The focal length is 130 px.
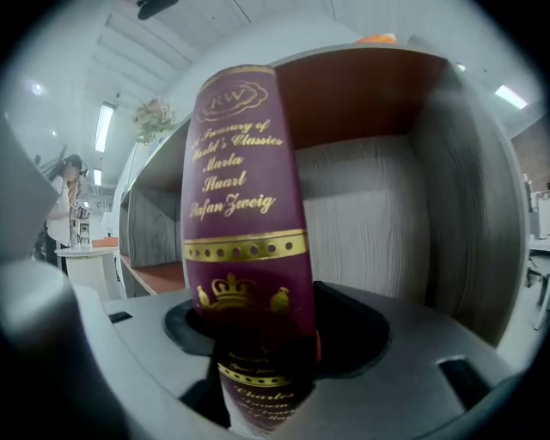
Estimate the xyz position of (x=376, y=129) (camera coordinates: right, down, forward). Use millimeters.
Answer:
(141, -124, 131)

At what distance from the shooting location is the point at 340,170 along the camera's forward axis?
168 mm

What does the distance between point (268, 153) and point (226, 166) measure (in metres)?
0.027

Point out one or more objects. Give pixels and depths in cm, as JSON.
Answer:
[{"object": "thick maroon book", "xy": [244, 189], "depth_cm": 7.0}]

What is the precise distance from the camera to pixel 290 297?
0.070 meters

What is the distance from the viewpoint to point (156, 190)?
28.2cm

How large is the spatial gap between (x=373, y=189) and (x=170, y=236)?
1.577ft

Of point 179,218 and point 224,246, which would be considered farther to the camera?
point 179,218

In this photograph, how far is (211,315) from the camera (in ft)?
0.227

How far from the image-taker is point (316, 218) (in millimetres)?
179

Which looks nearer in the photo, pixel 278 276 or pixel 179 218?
pixel 278 276

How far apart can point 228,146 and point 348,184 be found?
159mm

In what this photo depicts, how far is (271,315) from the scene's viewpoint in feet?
0.226

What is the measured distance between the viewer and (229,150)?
0.071 m

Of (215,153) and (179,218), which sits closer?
(215,153)

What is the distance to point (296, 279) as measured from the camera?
72 millimetres

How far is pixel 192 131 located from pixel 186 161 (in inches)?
1.08

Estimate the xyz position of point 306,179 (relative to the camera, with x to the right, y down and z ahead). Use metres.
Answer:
(0.047, -0.059, 0.188)
